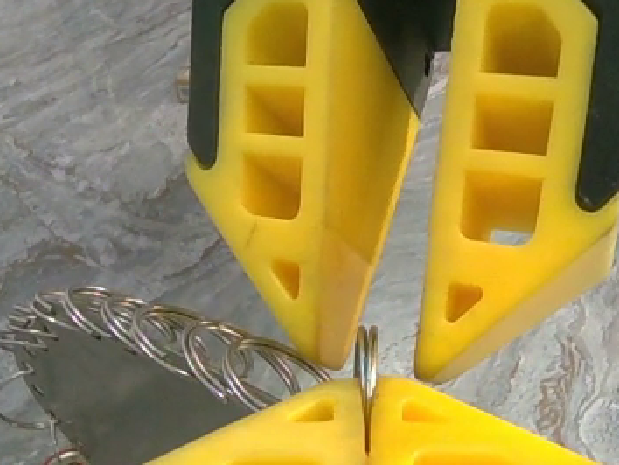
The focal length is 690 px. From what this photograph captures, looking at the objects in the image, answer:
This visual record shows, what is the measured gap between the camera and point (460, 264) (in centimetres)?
9.8

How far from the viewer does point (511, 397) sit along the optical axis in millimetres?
291

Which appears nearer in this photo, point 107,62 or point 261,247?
point 261,247

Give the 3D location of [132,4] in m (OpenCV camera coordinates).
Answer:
(-0.172, -0.221, 0.657)

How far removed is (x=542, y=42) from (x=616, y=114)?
0.02 meters

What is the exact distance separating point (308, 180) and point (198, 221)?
30.0cm

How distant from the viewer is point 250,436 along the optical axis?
0.08 meters

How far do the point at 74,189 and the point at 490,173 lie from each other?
0.38 m

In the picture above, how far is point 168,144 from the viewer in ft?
1.52

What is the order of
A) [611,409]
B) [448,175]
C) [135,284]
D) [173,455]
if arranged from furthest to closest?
[135,284]
[611,409]
[448,175]
[173,455]

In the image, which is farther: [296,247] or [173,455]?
[296,247]

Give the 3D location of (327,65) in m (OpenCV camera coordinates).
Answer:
(0.003, -0.026, 0.103)

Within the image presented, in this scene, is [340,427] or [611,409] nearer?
[340,427]

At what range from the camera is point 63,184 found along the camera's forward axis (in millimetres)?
439

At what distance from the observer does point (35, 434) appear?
11.93 inches

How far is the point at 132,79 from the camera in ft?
1.76

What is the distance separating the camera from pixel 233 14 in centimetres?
10.9

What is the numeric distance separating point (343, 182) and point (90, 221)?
0.33m

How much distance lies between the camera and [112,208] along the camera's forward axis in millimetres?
415

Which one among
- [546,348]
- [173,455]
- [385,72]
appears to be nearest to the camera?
[173,455]

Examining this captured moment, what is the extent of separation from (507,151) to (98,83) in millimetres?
488

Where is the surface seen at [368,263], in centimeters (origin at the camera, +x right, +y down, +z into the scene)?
(1.1, 0.5, 12.7)
